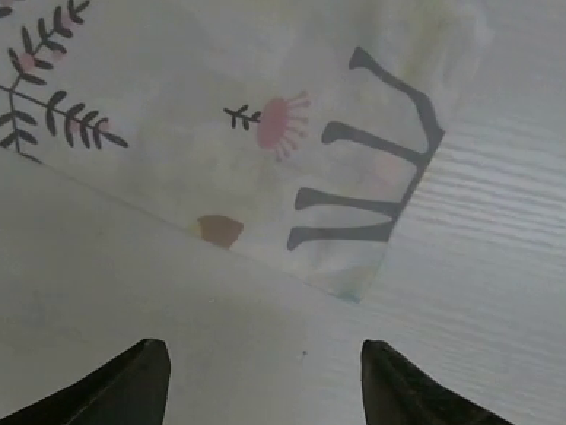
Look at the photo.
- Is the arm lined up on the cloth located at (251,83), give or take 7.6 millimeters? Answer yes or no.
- no
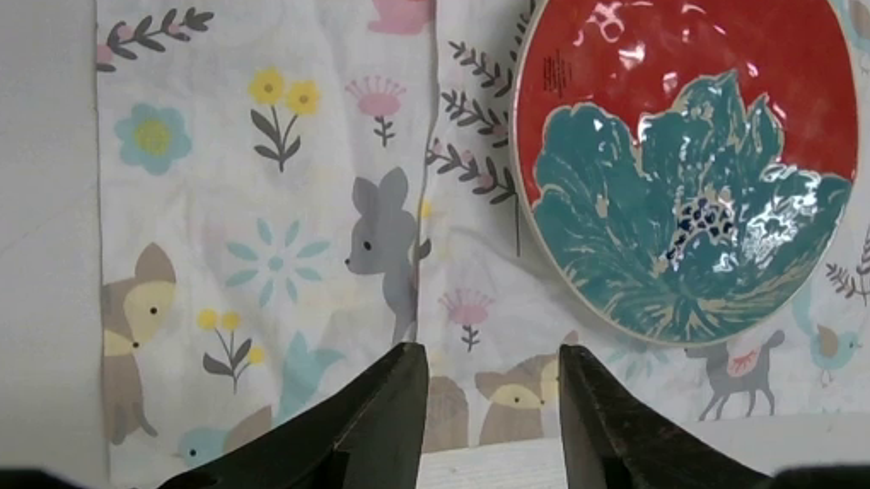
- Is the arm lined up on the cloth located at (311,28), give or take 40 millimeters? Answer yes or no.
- no
